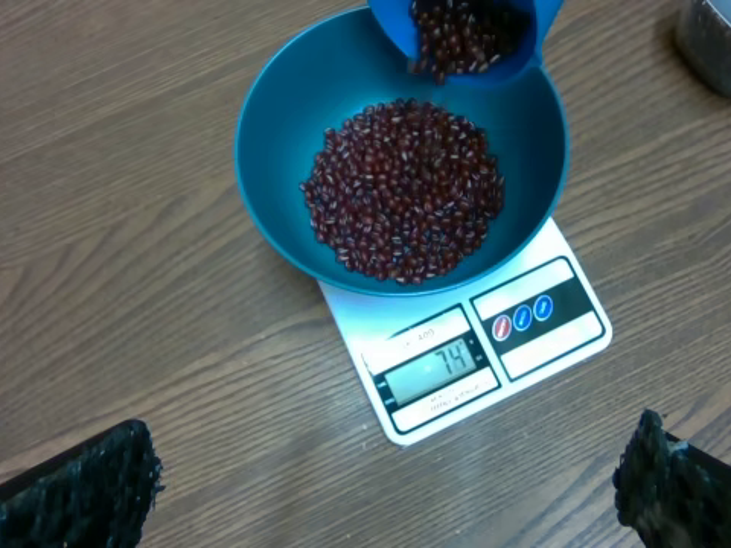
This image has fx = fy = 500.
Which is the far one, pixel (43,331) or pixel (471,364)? pixel (43,331)
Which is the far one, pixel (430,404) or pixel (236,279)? pixel (236,279)
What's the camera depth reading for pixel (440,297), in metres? 0.302
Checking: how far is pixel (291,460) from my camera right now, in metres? 0.302
